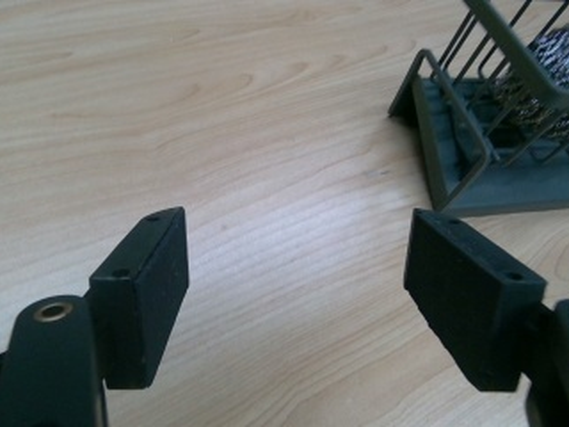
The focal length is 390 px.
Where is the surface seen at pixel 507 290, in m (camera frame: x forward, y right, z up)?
(0.070, 0.039, -0.014)

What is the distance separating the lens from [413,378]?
0.657 feet

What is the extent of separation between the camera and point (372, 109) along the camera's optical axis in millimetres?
298

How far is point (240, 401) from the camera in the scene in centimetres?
17.8

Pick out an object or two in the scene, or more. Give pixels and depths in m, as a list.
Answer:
- basket [456,169]: 0.247 m

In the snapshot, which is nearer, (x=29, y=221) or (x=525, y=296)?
(x=525, y=296)

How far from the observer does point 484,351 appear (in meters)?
0.074

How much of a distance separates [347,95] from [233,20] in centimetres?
12.0

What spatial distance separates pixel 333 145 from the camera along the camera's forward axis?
0.270 meters

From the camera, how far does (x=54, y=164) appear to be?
218mm

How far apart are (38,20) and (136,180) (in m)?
0.170

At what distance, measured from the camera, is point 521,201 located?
0.258m

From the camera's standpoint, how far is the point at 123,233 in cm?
20.6

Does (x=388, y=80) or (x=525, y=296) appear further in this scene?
(x=388, y=80)

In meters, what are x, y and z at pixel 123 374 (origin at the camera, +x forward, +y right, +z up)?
(0.071, -0.031, -0.030)

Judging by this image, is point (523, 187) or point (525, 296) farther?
point (523, 187)

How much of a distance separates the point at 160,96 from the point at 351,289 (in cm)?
17.8
